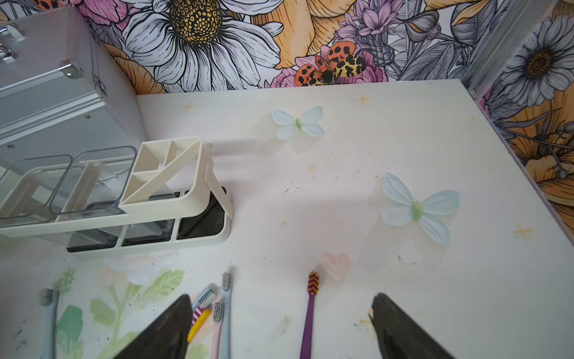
For the TCP to aim directly at the white toothbrush holder at (165,174), the required in-plane correction is 0.125 m to the left and 0.005 m up.
From the end effector fingertips to the purple toothbrush at (310,310) it is 0.165 m.
The estimated depth of the white toothbrush holder at (165,174) from the camera is 0.212 m.
